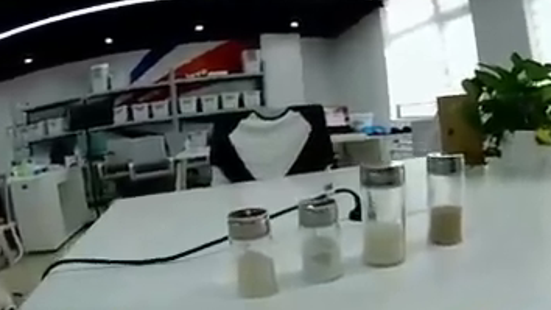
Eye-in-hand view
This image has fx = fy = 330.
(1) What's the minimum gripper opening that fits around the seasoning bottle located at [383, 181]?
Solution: About 4.7cm.
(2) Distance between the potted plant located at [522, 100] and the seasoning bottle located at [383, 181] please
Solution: It comes to 73.4cm.
